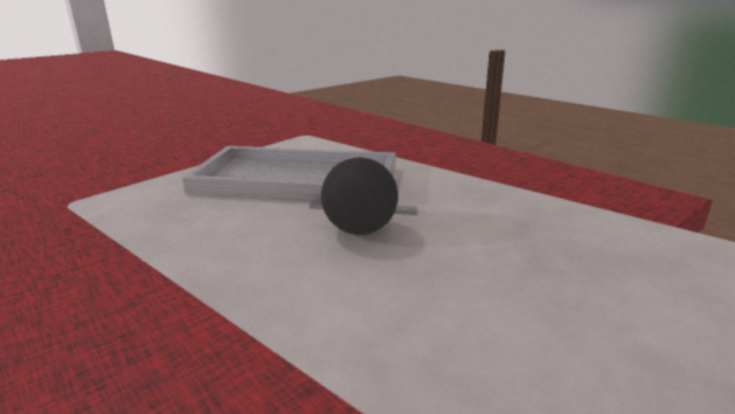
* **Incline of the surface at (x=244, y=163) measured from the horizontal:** 2°
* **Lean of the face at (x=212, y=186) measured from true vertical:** 0°
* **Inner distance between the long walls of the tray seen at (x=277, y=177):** 8.3 cm
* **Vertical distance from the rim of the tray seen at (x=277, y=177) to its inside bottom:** 1.1 cm
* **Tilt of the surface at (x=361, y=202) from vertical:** 13°
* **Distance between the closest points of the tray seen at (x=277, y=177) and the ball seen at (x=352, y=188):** 2.0 cm
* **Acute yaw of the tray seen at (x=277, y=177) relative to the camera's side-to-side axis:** 9°
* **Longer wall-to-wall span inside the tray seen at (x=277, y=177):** 16.7 cm
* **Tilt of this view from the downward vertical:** 66°
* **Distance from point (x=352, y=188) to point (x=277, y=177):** 15.0 cm
